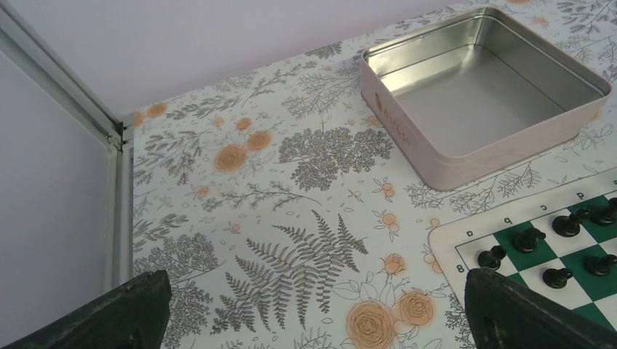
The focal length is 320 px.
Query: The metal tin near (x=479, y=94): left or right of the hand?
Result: right
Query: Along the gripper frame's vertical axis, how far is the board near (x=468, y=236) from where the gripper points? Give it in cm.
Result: 10.1 cm down
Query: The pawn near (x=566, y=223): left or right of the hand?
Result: right
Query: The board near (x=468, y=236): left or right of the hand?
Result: right
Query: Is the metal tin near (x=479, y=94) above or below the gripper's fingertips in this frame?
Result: above
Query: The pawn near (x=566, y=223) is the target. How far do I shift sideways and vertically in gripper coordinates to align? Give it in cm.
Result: 22.0 cm right and 8.3 cm down
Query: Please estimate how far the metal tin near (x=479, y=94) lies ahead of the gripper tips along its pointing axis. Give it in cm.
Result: 31.5 cm
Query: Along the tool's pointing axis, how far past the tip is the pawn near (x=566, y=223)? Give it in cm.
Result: 16.0 cm
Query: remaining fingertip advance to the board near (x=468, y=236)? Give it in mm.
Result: 165 mm
